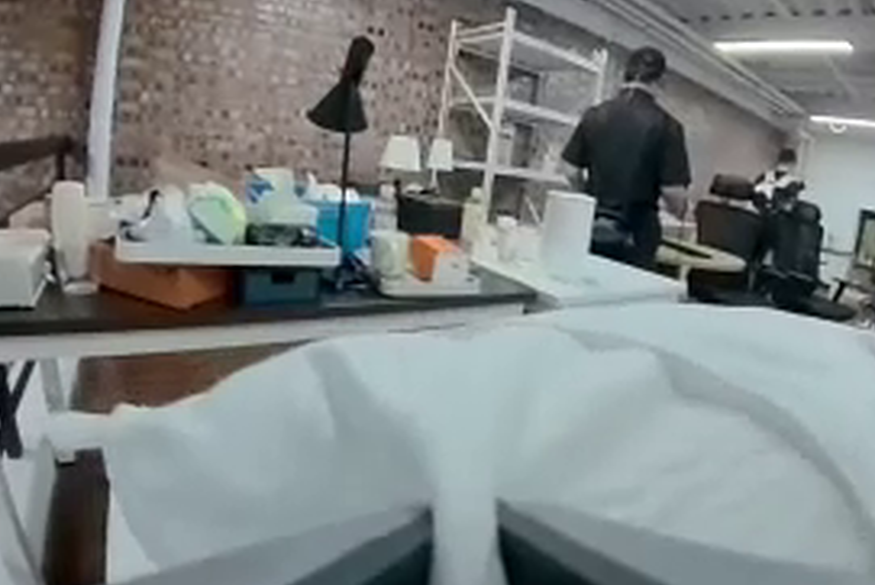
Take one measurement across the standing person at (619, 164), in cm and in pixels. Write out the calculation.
Real span ~ 43.0 cm
Edges: (581, 175), (686, 146)
Apparent span = sqrt((686 - 581)**2 + (175 - 146)**2) = 109 px
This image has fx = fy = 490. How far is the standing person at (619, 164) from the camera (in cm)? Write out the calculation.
Depth = focal length * real span / apparent span = 490 * 43.0 / 109 = 193.3 cm
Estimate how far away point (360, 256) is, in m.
1.18
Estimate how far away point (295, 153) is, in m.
2.93
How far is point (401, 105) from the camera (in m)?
3.25
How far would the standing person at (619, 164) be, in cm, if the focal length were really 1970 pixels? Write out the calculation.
Depth = focal length * real span / apparent span = 1970 * 43.0 / 109 = 777.2 cm
